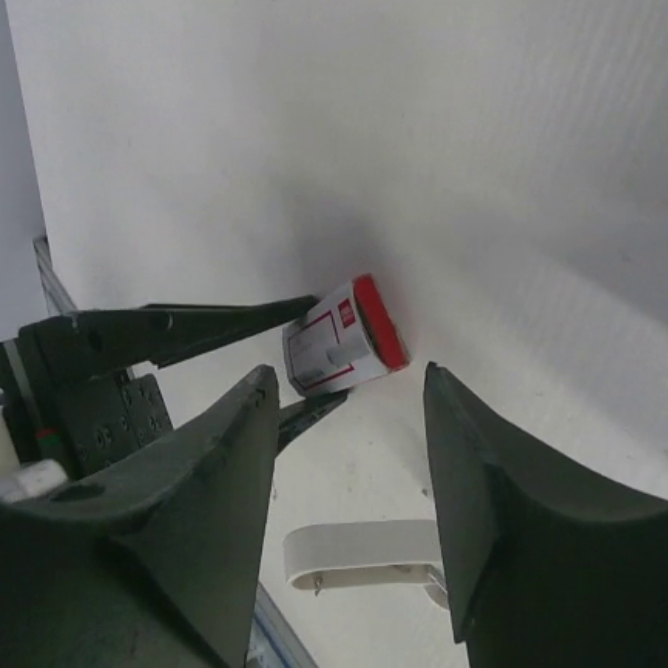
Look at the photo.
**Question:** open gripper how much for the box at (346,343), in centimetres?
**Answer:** 3.6 centimetres

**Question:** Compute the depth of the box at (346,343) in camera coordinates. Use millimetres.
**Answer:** 236 millimetres

